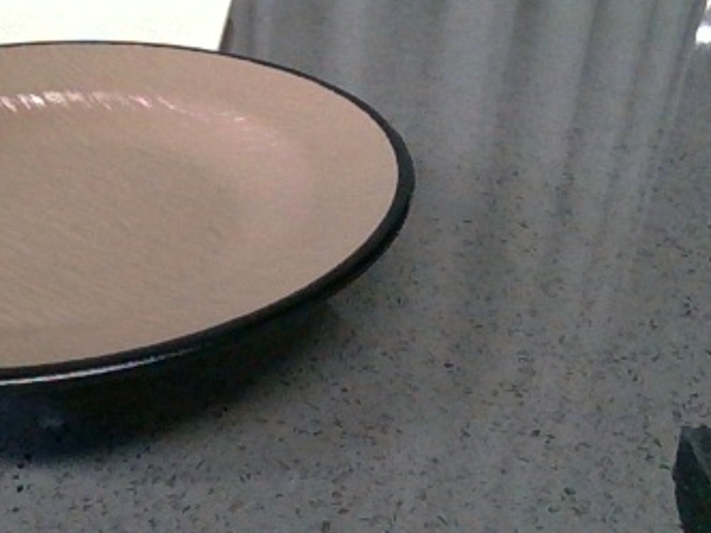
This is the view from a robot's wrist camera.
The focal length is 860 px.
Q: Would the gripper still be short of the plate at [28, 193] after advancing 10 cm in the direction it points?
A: yes
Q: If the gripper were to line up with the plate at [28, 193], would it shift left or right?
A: Left, that's it.
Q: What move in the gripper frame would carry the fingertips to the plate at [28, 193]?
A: It's 8.4 cm to the left, 6.2 cm down and 19.7 cm forward.
